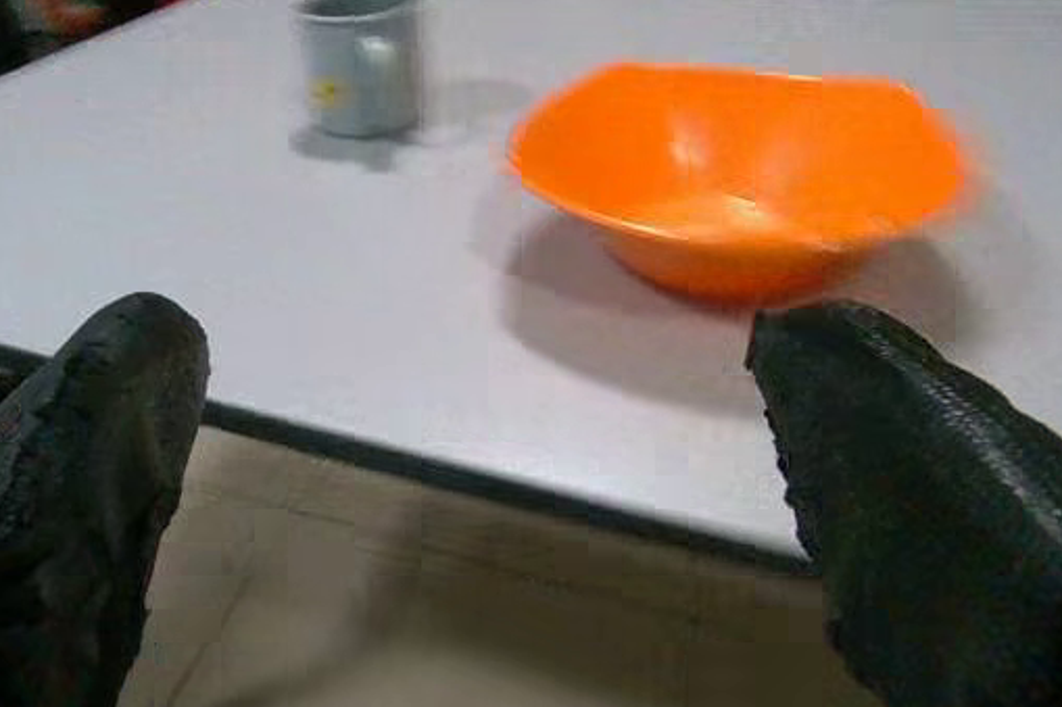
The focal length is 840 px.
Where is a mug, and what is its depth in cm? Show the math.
Location: (361, 63)
Opposite edges: (305, 64), (422, 64)
Apparent span = 422 - 305 = 117 px
Physical span ~ 7.9 cm
Depth = focal length * physical span / apparent span = 840 * 7.9 / 117 = 56.7 cm
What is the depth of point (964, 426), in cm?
6.9
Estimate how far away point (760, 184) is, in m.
0.43
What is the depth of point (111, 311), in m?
0.09
